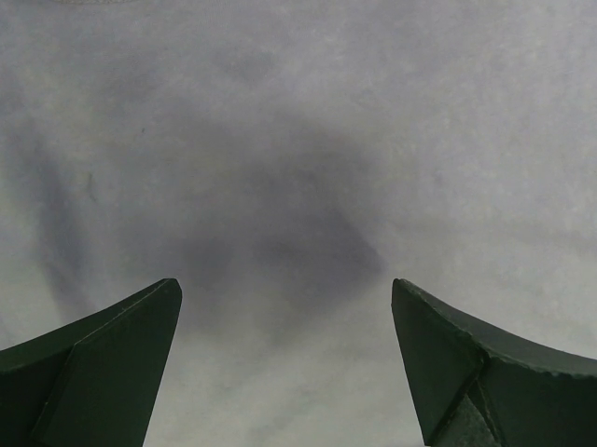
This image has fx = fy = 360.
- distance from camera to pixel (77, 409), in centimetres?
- Approximately 8.0 cm.
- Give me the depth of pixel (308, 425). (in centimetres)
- Depth: 19.3 cm.
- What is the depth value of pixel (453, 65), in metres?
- I'd say 0.143 m.
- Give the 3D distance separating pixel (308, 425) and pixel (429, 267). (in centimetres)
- Somewhere around 10.6 cm.
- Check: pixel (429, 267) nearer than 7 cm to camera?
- No.
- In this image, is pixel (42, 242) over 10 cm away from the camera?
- Yes.
